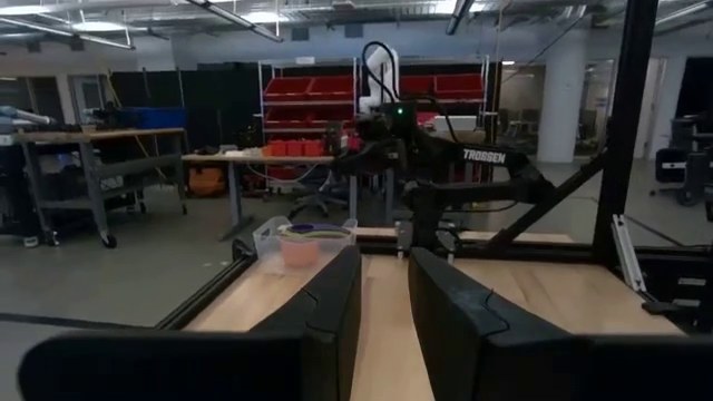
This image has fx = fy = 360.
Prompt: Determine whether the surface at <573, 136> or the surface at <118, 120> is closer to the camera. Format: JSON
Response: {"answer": "surface at <118, 120>"}

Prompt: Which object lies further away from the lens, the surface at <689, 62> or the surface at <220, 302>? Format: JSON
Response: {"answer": "surface at <689, 62>"}

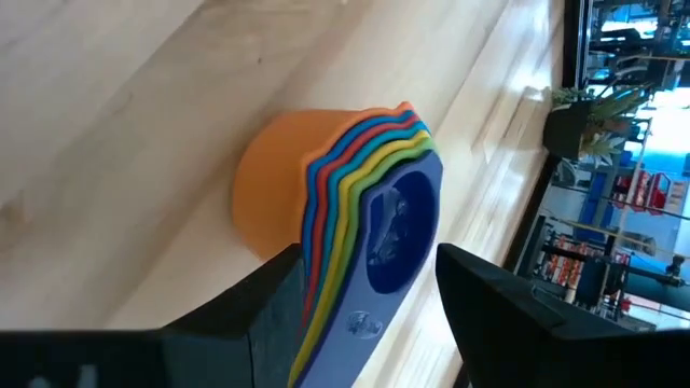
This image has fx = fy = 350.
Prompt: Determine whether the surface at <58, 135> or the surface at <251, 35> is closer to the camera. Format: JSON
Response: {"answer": "surface at <58, 135>"}

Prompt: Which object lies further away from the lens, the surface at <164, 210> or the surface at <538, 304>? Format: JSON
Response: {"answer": "surface at <164, 210>"}

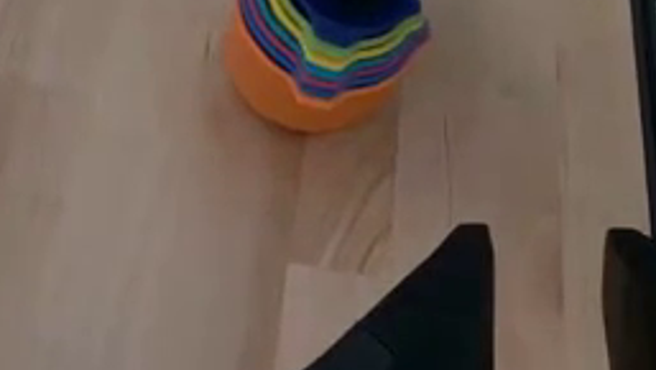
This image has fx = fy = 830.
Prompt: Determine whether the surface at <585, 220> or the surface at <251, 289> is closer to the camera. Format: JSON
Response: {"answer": "surface at <251, 289>"}

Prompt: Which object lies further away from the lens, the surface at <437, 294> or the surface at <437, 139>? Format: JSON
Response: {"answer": "surface at <437, 139>"}

